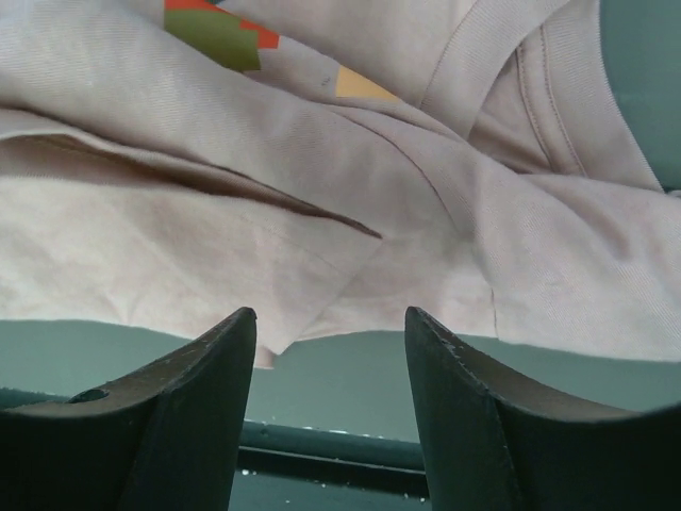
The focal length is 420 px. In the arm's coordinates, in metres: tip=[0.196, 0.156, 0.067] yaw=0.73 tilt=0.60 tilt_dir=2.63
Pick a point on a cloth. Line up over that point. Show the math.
Cloth: pixel (330, 165)
Spot straight below the gripper: (351, 277)
Gap right in the image ≈ -0.004 m
Gap up in the image ≈ 0.052 m
Image right, in the arm's axes = (cos(yaw), sin(yaw)) = (cos(0.73), sin(0.73)) = (0.745, 0.667)
Image up, in the arm's axes = (-sin(yaw), cos(yaw)) = (-0.667, 0.745)
Move = gap right × image right + gap up × image up = -0.004 × (0.745, 0.667) + 0.052 × (-0.667, 0.745) = (-0.038, 0.036) m
Goal = tip + move = (0.196, 0.156) + (-0.038, 0.036) = (0.158, 0.192) m
Length of the move = √((-0.038)² + 0.036²) = 0.052 m
Lined up before moving (within 0.02 m)? 0.052 ≥ 0.02, so no
